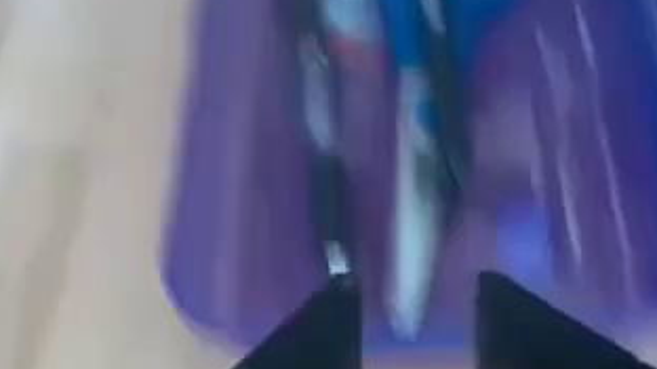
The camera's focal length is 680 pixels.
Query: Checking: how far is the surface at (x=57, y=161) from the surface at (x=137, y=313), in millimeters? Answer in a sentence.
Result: The vector from the surface at (x=57, y=161) to the surface at (x=137, y=313) has a length of 67 millimeters.
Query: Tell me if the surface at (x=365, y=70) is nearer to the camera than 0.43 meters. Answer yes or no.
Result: yes
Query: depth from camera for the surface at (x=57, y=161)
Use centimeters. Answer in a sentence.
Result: Along the camera's viewing axis, the surface at (x=57, y=161) is 24.2 centimeters out.
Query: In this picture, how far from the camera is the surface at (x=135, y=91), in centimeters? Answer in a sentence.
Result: The depth of the surface at (x=135, y=91) is 25.3 centimeters.
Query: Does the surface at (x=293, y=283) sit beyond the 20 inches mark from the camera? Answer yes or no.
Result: no
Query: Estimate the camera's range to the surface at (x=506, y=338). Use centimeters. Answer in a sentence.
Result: The distance between the lens and the surface at (x=506, y=338) is 8.9 centimeters.
